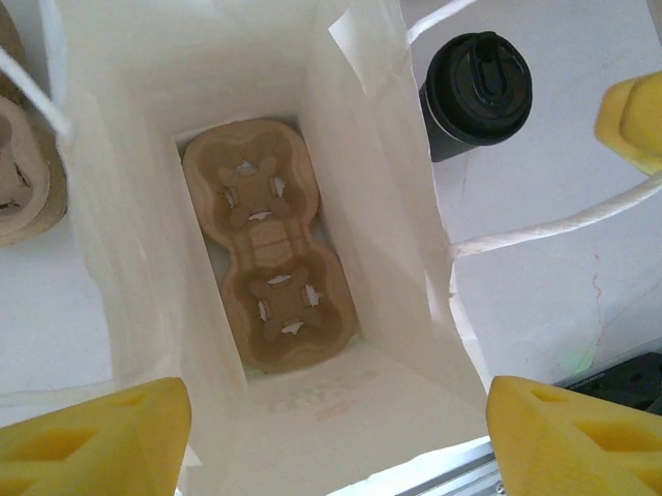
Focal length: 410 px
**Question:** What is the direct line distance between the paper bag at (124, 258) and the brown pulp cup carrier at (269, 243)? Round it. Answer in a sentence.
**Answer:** The paper bag at (124, 258) and the brown pulp cup carrier at (269, 243) sit about 20 cm from each other.

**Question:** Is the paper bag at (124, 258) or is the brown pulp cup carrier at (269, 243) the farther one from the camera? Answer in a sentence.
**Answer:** In this photo, of the paper bag at (124, 258) and the brown pulp cup carrier at (269, 243), the more distant one is the brown pulp cup carrier.

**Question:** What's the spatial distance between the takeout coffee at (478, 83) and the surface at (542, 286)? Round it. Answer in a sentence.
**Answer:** Measured point to point, the takeout coffee at (478, 83) and the surface at (542, 286) are 24 cm apart.

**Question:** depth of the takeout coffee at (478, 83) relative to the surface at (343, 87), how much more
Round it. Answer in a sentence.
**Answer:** Along the optical axis, the takeout coffee at (478, 83) is offset behind the surface at (343, 87) by 9 cm.

